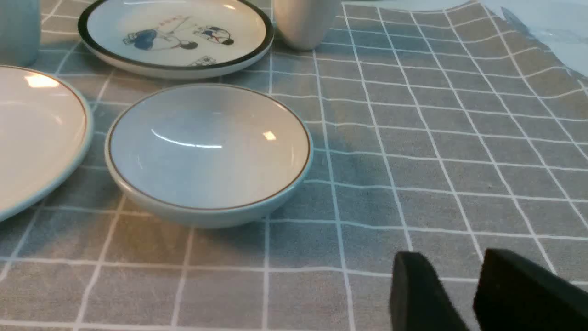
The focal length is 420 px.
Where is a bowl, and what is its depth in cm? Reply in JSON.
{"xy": [209, 152], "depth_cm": 31.5}
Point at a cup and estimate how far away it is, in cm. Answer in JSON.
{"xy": [18, 28], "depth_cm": 36.0}
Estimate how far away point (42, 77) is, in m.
0.337
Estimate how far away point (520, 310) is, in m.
0.091
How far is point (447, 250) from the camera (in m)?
0.292
